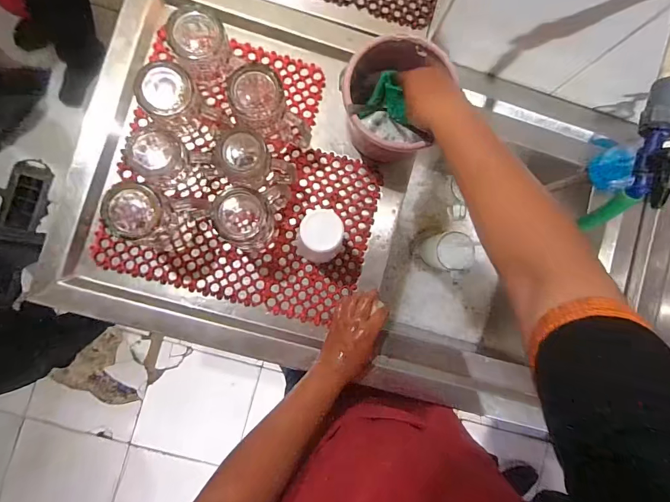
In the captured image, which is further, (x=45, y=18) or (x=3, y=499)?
(x=3, y=499)

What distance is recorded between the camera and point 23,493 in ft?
4.86

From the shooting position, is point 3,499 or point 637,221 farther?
point 3,499

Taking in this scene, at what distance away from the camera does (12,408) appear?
1.47 m

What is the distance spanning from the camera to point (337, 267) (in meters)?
0.67

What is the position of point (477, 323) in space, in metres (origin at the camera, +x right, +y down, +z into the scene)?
(0.365, 0.185, 0.964)

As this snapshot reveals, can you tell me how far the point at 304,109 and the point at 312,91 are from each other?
35mm

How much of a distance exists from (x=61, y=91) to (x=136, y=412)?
1306 millimetres

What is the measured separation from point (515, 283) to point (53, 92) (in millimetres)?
1915

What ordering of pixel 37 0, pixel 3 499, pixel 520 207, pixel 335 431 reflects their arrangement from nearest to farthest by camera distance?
pixel 520 207
pixel 335 431
pixel 37 0
pixel 3 499

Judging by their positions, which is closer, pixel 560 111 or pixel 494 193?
pixel 494 193

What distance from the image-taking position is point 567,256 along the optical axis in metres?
0.36

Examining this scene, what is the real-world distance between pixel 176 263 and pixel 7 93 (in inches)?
59.04

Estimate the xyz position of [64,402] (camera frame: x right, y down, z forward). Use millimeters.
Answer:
(-1076, 603, 1502)

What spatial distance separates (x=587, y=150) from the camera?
2.427 ft

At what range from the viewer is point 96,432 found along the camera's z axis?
1501 mm

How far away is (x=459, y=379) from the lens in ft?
2.22

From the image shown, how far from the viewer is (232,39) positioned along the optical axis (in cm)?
66.4

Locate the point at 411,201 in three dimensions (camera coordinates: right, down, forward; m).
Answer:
(0.199, -0.128, 0.980)

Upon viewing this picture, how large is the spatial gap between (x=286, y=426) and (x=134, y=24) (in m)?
0.69

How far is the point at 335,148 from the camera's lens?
68.0 cm

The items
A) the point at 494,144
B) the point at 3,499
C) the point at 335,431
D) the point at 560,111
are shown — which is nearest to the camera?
the point at 494,144

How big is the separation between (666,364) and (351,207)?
483mm
